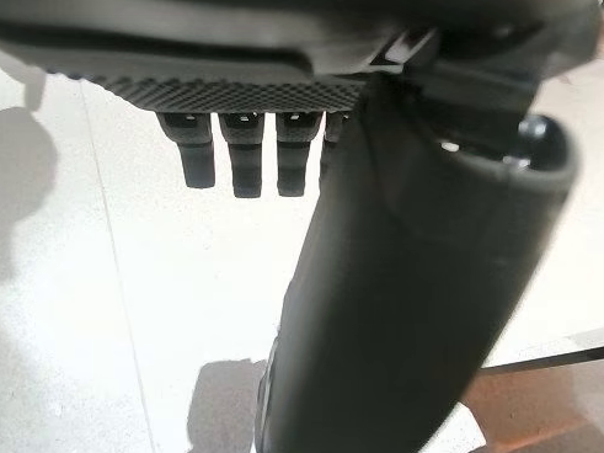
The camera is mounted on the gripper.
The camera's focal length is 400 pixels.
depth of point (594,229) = 844 millimeters
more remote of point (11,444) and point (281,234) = Point (281,234)
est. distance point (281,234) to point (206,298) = 179 millimeters
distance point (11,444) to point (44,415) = 43 millimeters
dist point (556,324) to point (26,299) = 853 millimeters
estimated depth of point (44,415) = 517 millimeters
